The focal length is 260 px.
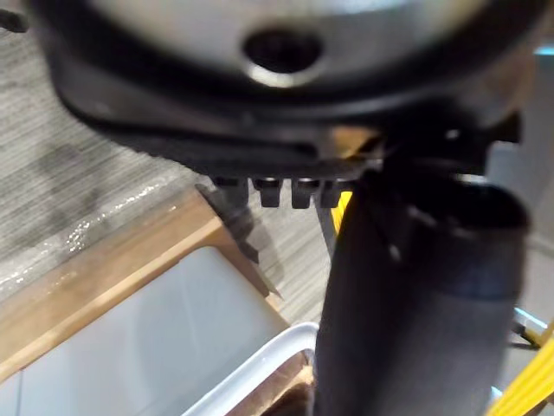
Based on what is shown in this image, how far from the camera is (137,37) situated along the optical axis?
0.130 feet

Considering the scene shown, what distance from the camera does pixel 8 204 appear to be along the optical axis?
19.77 inches

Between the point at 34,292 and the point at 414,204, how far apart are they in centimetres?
78.3

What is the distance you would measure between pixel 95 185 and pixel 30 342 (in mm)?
327

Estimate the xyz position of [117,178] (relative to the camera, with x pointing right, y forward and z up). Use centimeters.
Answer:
(-39.3, 59.1, 10.4)

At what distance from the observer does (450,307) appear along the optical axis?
0.134 feet

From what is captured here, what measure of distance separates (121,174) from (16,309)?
35.9cm

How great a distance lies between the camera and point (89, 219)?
0.600m

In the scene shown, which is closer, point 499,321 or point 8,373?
point 499,321

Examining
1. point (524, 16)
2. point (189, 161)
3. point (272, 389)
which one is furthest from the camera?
point (272, 389)

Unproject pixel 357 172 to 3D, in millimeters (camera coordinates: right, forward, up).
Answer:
(17, 66, 13)

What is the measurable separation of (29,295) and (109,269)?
0.678 feet

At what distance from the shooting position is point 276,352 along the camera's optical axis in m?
0.322

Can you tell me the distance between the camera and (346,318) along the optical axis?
0.183 ft

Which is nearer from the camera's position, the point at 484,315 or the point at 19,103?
the point at 484,315

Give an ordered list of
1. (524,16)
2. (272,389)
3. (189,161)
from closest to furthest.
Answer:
(524,16), (189,161), (272,389)

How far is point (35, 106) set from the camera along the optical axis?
46.0 centimetres

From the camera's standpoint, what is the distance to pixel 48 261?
1.928 ft

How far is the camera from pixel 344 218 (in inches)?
2.42

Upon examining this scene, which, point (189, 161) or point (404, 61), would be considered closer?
point (404, 61)

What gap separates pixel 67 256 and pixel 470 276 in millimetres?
779

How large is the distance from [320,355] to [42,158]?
2.212 ft

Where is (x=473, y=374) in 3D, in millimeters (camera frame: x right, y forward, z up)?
(31, 43, -25)
